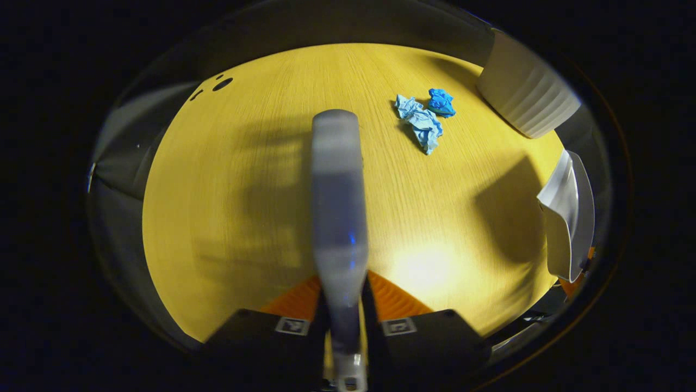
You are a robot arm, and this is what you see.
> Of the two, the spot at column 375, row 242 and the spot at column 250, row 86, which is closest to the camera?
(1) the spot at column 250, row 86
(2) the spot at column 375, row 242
2
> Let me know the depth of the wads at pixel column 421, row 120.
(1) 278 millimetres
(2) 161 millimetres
2
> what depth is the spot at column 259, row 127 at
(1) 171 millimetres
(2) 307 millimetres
1
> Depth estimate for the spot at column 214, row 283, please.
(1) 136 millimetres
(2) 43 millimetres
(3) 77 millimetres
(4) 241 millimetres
1
